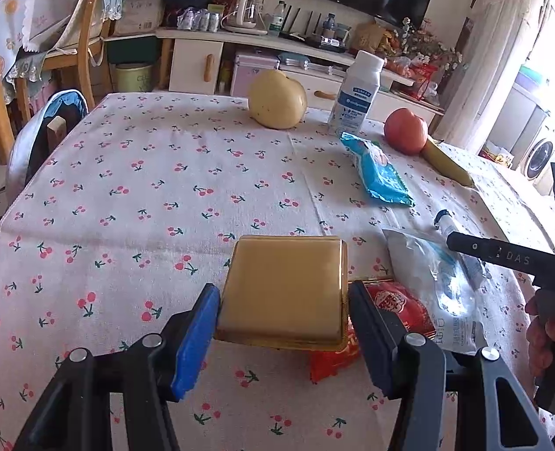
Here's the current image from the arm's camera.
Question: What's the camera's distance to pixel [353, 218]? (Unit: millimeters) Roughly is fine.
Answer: Roughly 252 millimeters from the viewpoint.

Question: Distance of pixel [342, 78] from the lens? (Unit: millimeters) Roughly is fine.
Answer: About 1280 millimeters from the camera.

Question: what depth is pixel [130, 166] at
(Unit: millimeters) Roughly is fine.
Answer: The camera is 235 millimeters from pixel [130, 166].

